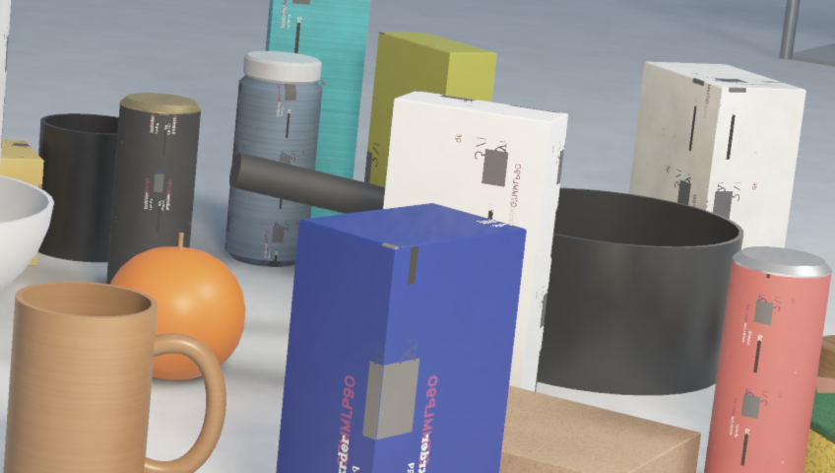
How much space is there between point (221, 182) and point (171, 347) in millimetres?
852

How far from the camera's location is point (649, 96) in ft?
5.390

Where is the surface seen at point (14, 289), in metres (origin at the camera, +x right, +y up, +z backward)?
(-0.267, -0.035, -1.560)

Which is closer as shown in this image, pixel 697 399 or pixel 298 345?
pixel 298 345

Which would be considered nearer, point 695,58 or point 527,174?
point 527,174

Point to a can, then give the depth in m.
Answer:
(153,175), 1.531 m

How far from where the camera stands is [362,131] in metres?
2.285

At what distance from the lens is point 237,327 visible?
4.518 ft

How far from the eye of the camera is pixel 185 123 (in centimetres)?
153.2

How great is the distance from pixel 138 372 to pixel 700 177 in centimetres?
58.0

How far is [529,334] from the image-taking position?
1.349 metres

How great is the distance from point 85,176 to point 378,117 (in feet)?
0.687

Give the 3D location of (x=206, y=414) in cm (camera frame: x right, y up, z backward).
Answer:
(-10.2, -8.6, -114.0)

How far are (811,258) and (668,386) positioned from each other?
22.8 cm

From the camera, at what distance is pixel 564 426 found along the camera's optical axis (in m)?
1.266

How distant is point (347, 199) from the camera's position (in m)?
1.451

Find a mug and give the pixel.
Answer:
(96,381)

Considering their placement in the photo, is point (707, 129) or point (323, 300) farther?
point (707, 129)

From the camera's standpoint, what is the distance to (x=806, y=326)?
1.243 meters
